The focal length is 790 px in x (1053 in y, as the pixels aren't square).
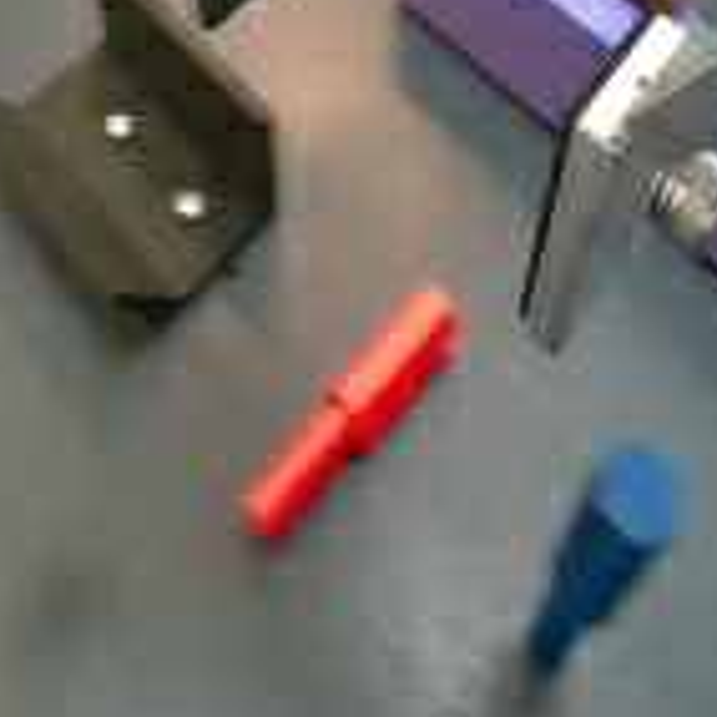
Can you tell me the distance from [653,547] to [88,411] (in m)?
0.21

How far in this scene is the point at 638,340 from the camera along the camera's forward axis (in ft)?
1.11

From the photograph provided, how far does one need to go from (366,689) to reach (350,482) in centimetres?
5.8

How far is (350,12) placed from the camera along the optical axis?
16.11 inches

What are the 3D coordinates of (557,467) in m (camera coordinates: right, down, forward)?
(0.078, 0.031, 0.313)

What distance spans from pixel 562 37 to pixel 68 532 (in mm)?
258

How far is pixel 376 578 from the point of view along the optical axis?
293 millimetres

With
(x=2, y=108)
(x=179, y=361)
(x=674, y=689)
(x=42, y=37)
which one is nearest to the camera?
(x=674, y=689)

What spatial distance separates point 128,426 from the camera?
1.023ft

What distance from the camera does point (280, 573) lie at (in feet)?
0.96

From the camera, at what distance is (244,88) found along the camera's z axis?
319 millimetres

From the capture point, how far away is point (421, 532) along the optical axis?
0.30m

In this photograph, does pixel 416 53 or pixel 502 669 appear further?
pixel 416 53

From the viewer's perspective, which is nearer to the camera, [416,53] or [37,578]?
[37,578]

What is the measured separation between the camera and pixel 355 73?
15.44 inches

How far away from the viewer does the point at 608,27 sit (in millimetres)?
334

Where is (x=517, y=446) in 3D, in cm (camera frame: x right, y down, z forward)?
(6.3, 2.6, 31.6)

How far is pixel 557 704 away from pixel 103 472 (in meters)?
0.18

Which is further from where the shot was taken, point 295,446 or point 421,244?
point 421,244

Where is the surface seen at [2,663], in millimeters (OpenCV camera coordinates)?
(-124, 80, 275)

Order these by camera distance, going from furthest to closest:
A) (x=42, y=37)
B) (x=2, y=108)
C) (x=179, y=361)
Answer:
1. (x=42, y=37)
2. (x=2, y=108)
3. (x=179, y=361)

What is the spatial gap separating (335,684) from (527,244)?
6.57 inches

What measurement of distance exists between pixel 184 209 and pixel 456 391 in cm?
13.1
